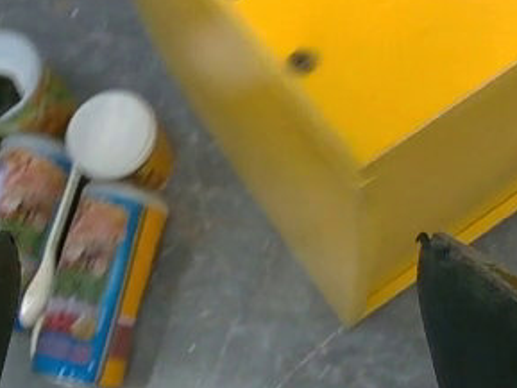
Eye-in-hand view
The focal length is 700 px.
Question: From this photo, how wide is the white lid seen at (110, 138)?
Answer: Roughly 6.6cm

